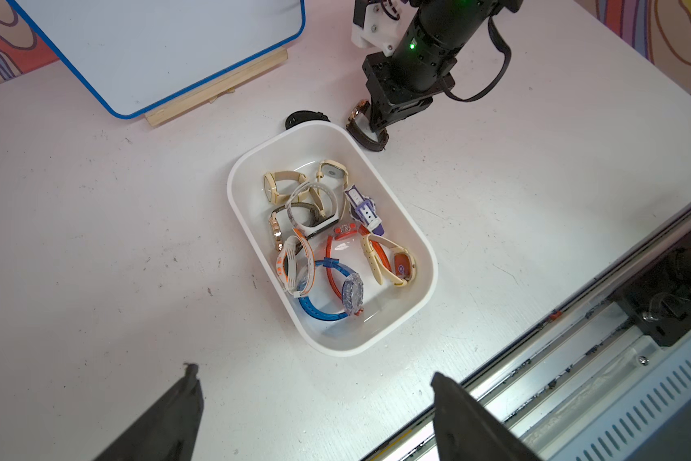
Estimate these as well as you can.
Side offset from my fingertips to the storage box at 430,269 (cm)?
Just about 12.5 cm to the right.
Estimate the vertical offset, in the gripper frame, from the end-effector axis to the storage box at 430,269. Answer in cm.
It's 7.0 cm down in the gripper's frame.
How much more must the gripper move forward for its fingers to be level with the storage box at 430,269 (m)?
Around 0.183 m to go.
